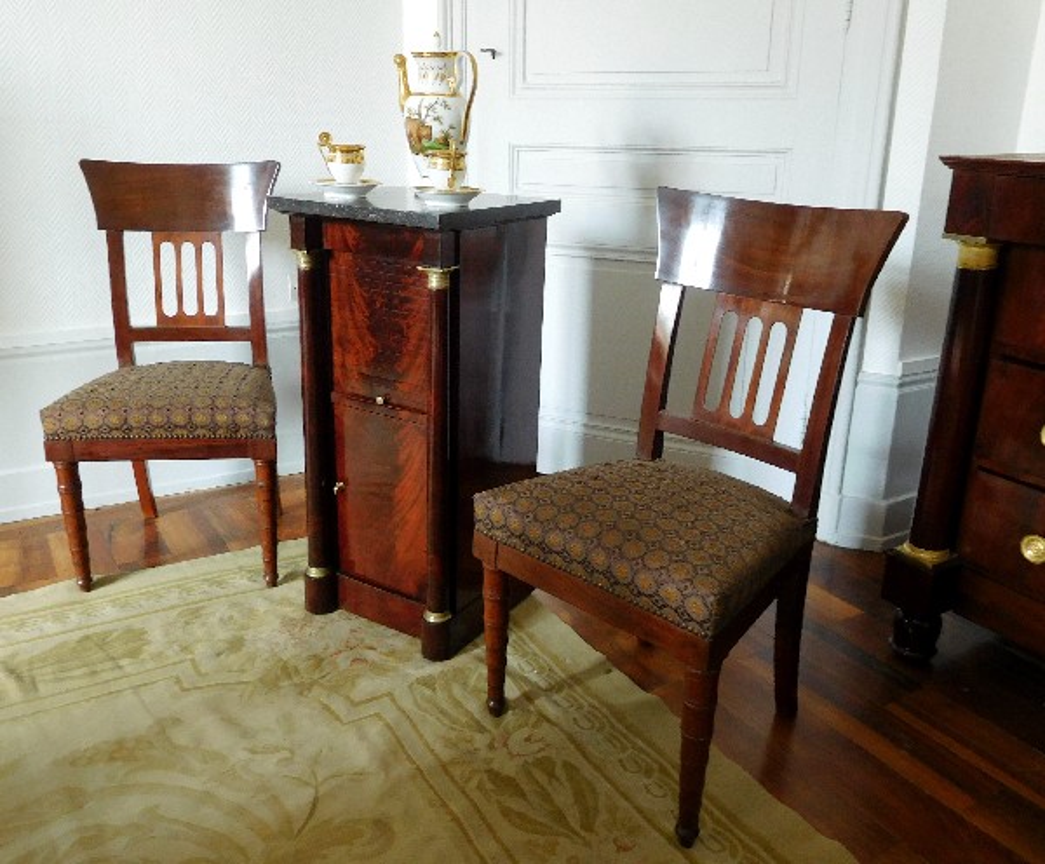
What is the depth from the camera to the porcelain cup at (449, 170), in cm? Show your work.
Edges: (446, 149), (446, 191)
Physical size across the view ≈ 8.3 cm
Size in the image = 191 − 149 = 42 px
Focal length ≈ 940 px
Depth = focal length × physical size ÷ size in the image = 940 × 8.3 ÷ 42 = 185.8 cm
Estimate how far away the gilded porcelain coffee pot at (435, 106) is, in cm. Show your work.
Edges: (411, 51), (428, 178)
Physical size across the view ≈ 26.0 cm
Size in the image = √((428 − 411)² + (178 − 51)²) = 128 px
Depth = focal length × physical size ÷ size in the image = 940 × 26.0 ÷ 128 = 190.9 cm
